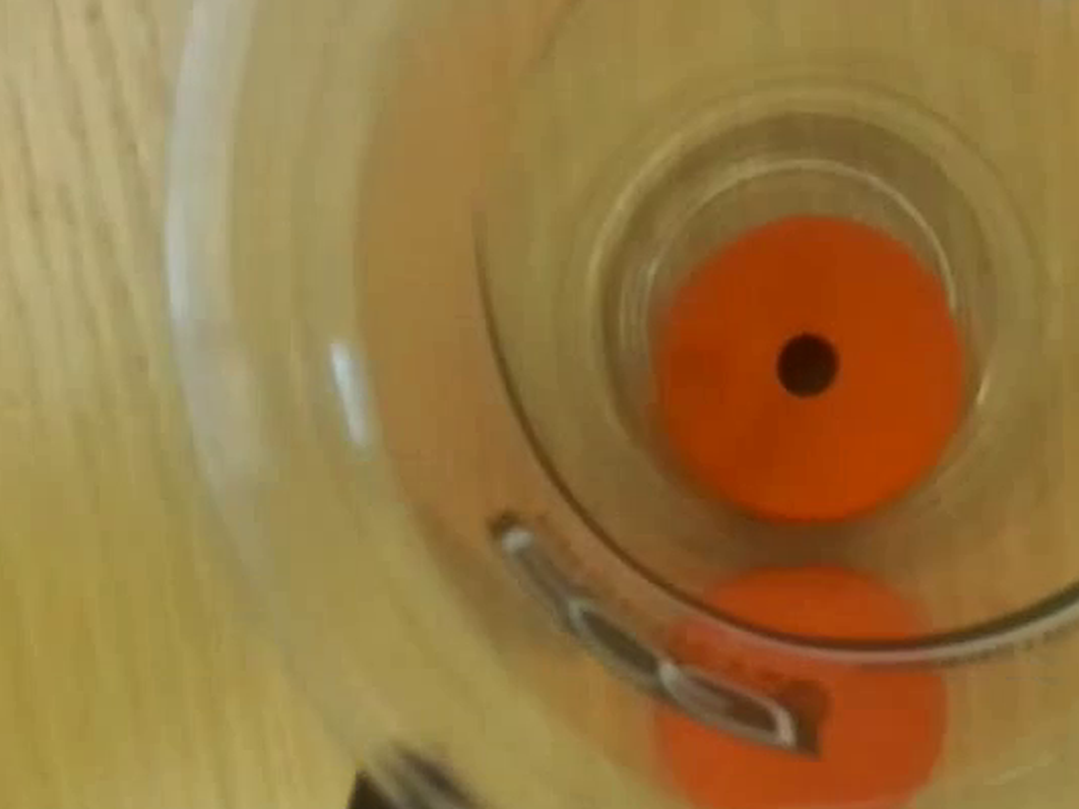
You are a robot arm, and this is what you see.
Does the orange circle at (807,368) fit in 8cm of space side to side?
[A] No [B] Yes
B
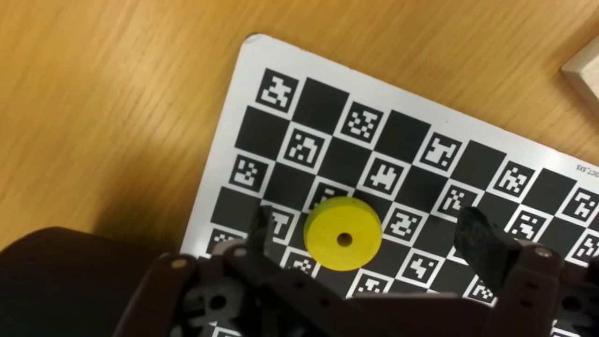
Does the yellow circle at (342,227) fit in 2cm of space side to side?
[A] Yes [B] No
B
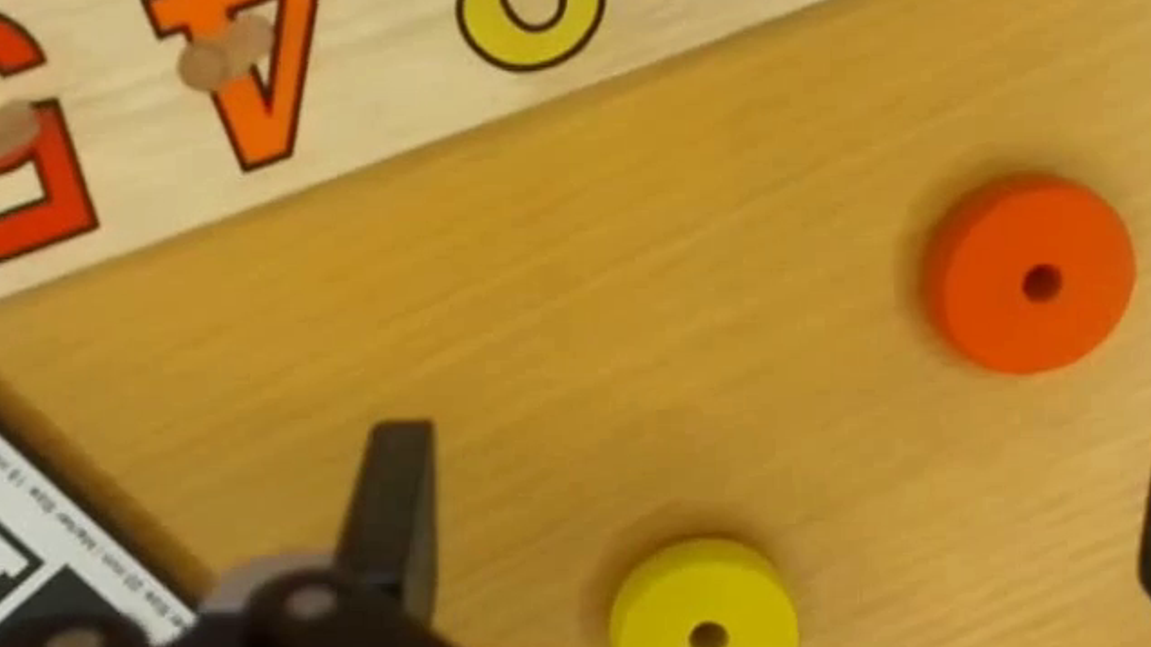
Does the orange disc at (1026,285) fit in 1.8cm of space side to side?
[A] No [B] Yes
A
